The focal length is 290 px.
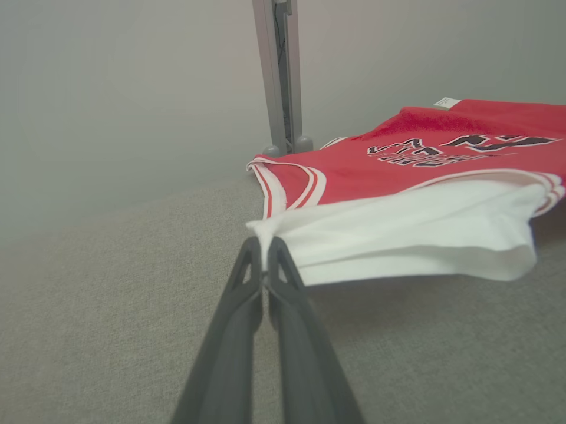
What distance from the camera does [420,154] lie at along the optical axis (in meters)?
0.293

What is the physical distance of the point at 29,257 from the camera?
0.297 m

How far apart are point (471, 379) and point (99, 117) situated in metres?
0.602

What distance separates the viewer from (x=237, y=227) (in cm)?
27.7

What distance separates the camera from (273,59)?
0.514 metres

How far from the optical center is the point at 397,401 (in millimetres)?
160

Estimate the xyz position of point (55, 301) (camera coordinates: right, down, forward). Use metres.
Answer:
(-0.197, 0.078, 0.242)

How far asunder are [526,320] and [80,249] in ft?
1.236

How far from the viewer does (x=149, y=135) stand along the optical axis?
0.542 metres

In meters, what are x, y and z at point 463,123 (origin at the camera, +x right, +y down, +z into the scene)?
(0.207, -0.101, 0.338)

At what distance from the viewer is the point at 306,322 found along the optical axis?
0.069 metres

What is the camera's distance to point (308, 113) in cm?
60.8

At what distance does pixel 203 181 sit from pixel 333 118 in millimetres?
317

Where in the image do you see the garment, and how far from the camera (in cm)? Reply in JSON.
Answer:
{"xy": [482, 152], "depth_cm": 27.1}

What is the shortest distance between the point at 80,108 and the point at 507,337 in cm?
62.2

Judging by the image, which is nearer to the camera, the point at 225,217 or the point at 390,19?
the point at 225,217

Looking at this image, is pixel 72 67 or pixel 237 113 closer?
pixel 72 67
